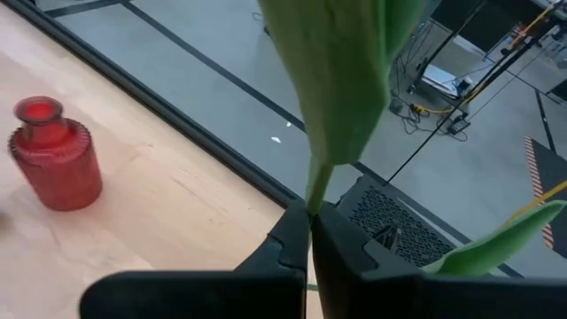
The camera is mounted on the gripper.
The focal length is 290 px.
is there a red vase here -> Yes.
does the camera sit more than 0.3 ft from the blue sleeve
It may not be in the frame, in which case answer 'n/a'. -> n/a
